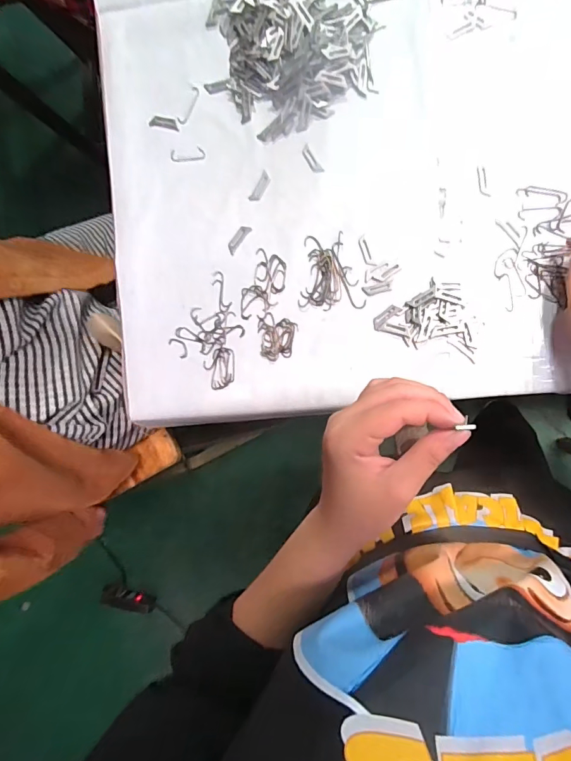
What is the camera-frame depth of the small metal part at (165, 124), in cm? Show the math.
Edge pixels: (148, 124), (179, 129)
Actual span across the line of sight: about 3.6 cm
Span in pixels = sqrt((179 - 148)^2 + (129 - 124)^2) = 31 px
Focal length: about 430 px
Depth = focal length * actual span / span in pixels = 430 * 3.6 / 31 = 49.9 cm
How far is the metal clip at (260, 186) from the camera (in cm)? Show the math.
Edge pixels: (266, 171), (250, 201)
Actual span across the line of sight: about 3.7 cm
Span in pixels = sqrt((266 - 250)^2 + (201 - 171)^2) = 34 px
Depth = focal length * actual span / span in pixels = 430 * 3.7 / 34 = 46.8 cm
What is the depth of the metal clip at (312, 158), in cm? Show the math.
Edge pixels: (304, 145), (323, 172)
Actual span across the line of sight: about 3.6 cm
Span in pixels = sqrt((323 - 304)^2 + (172 - 145)^2) = 33 px
Depth = focal length * actual span / span in pixels = 430 * 3.6 / 33 = 46.9 cm
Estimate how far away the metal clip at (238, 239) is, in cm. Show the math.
Edge pixels: (249, 227), (230, 254)
Actual span across the line of sight: about 3.7 cm
Span in pixels = sqrt((249 - 230)^2 + (254 - 227)^2) = 33 px
Depth = focal length * actual span / span in pixels = 430 * 3.7 / 33 = 48.2 cm
